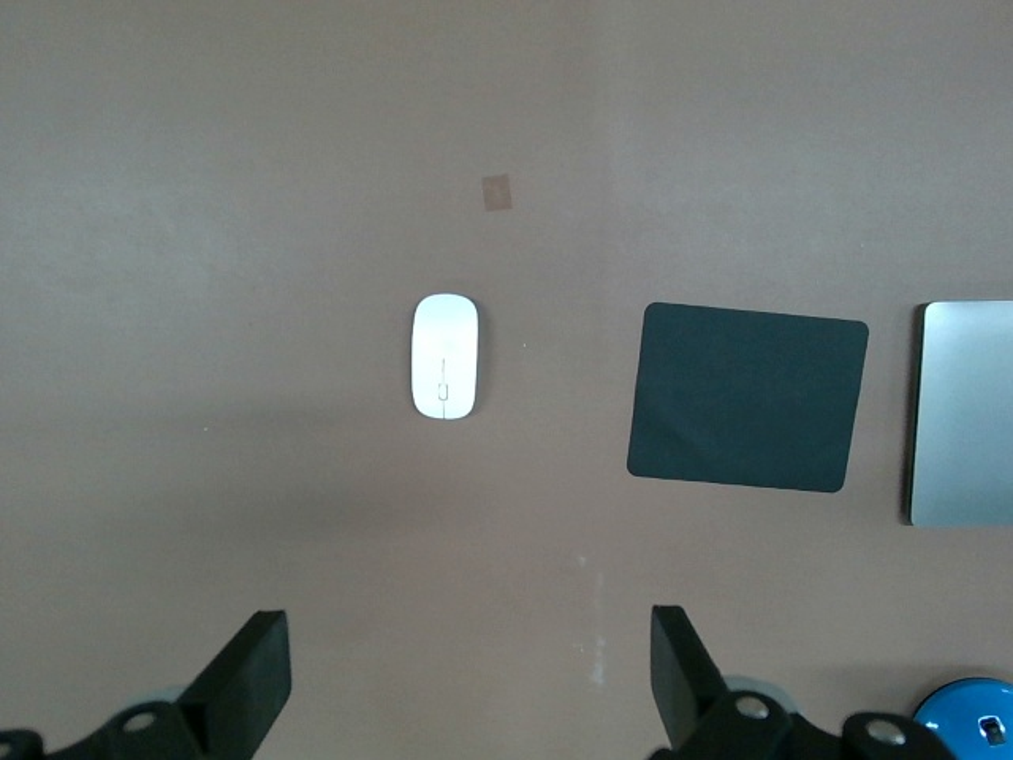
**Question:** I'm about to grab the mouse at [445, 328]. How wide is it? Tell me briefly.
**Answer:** That'd be about 58 mm.

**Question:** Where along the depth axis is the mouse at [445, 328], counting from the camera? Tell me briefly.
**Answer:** Around 548 mm.

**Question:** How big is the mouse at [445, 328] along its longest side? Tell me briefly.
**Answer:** close to 113 mm

